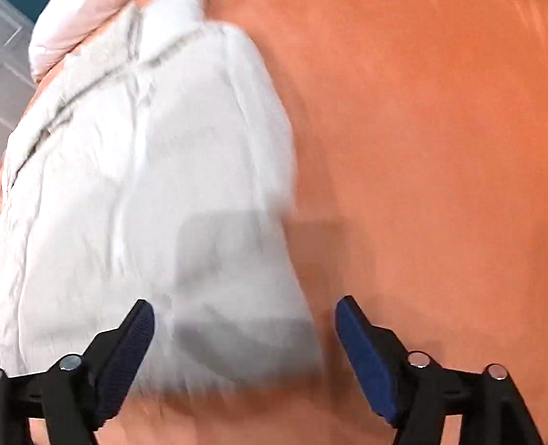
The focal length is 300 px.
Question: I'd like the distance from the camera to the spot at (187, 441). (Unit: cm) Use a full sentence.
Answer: The spot at (187, 441) appears at a camera distance of 12.6cm.

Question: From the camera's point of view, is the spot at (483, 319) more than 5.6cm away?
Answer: yes

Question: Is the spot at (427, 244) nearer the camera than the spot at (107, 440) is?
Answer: yes

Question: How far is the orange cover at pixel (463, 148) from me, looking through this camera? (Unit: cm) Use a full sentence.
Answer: From the lens, the orange cover at pixel (463, 148) is about 12.9cm away.

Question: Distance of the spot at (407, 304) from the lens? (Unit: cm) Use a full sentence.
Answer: The z-distance from the camera to the spot at (407, 304) is 11.6cm.

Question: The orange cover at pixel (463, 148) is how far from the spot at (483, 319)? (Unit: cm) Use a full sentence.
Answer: The segment joining the spot at (483, 319) and the orange cover at pixel (463, 148) has a length of 8.4cm.

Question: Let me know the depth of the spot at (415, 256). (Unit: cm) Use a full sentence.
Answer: The distance between the lens and the spot at (415, 256) is 12.3cm.

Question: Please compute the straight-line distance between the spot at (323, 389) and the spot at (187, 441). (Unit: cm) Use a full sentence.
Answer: The spot at (323, 389) and the spot at (187, 441) sit about 8.4cm from each other.

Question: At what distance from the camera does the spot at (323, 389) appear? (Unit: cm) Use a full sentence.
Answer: In this image, the depth of the spot at (323, 389) is roughly 11.4cm.

